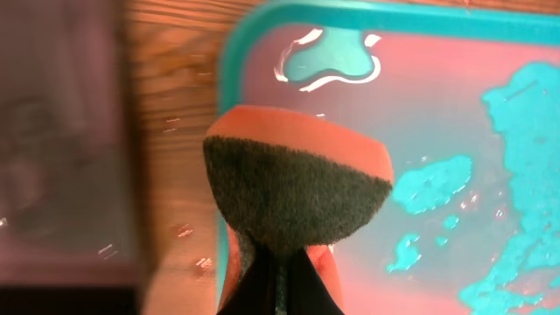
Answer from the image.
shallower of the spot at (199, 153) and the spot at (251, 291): The spot at (251, 291)
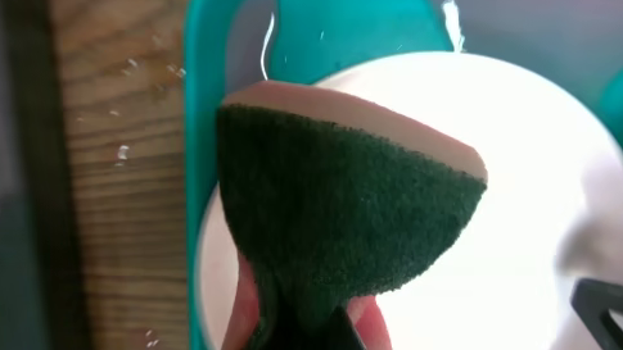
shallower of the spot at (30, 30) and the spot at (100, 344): The spot at (30, 30)
